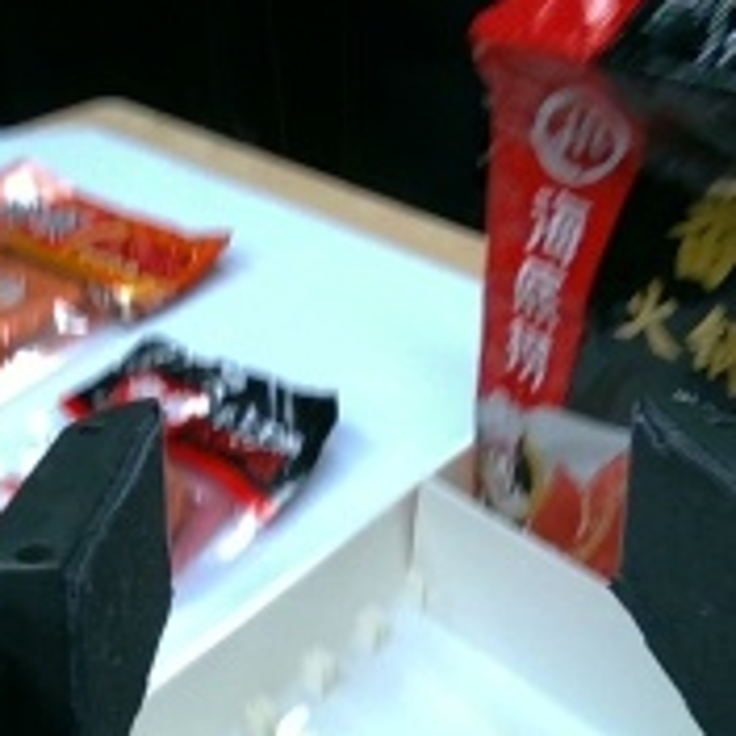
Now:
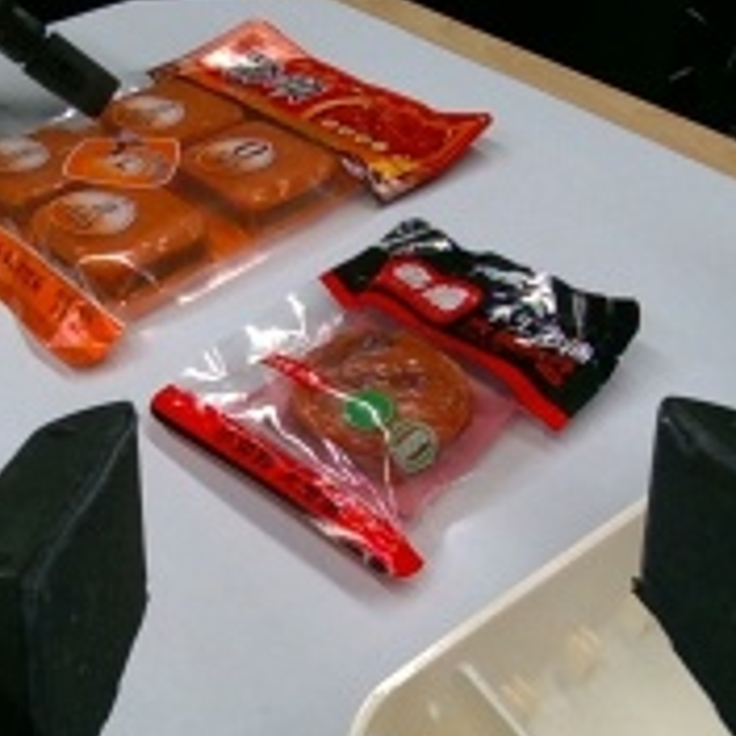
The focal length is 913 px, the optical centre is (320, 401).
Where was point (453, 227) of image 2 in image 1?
[189, 342]
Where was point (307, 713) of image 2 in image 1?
out of view
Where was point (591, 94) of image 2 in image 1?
[336, 204]
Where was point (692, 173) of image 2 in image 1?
[413, 270]
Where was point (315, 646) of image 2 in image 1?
out of view
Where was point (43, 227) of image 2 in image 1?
out of view
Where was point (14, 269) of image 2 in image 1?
out of view
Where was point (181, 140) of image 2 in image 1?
out of view
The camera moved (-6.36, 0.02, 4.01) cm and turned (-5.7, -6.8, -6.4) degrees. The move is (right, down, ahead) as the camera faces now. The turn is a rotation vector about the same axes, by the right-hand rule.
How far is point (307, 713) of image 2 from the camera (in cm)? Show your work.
In image 1: out of view, so can't triangulate
Estimated depth: about 24.6 cm
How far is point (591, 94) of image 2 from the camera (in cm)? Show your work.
In image 1: (336, 204)
Lens distortion: small
With the camera's turn undone = (336, 204) rotated by (5.7, 6.8, 6.4) degrees = (475, 113)
Disparity in x = 475 - 591 = -116 px
Pixels from centre = 475 - 320 = 155 px
Depth = (focal length * move right - pixels from centre * move ahead) / disparity = (913 * (-6.36) - 155 * 4.01) / (-116) = (-5806.68 - 621.55) / (-116) = -6428.23 / (-116) = 55.4 cm
